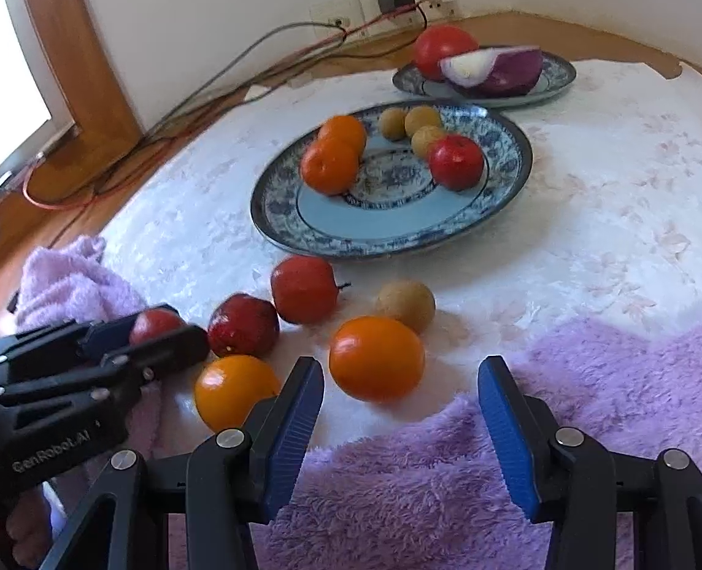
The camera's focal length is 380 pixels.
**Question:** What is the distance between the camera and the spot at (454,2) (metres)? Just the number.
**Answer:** 0.547

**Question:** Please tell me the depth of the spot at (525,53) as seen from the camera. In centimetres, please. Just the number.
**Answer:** 21.3

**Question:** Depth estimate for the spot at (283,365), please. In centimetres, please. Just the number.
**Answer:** 16.5

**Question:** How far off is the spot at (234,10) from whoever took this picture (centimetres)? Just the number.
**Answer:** 46.1

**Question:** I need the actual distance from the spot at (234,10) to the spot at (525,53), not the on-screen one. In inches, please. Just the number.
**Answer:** 19.0

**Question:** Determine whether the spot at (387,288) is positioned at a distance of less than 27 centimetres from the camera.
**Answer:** Yep

